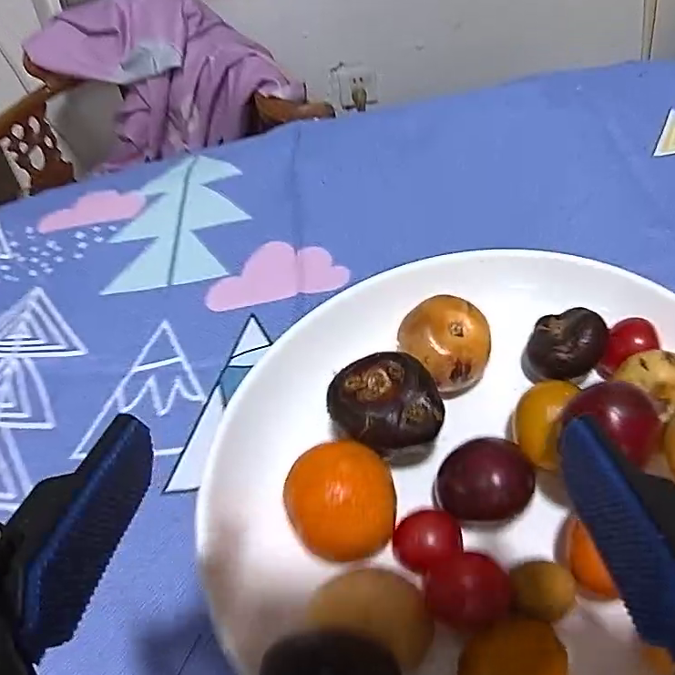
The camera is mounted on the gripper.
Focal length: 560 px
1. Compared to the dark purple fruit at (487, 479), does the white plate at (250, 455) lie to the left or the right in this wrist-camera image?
Left
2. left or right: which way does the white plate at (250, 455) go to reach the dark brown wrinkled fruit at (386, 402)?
Right
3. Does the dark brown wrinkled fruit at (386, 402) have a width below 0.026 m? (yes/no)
No
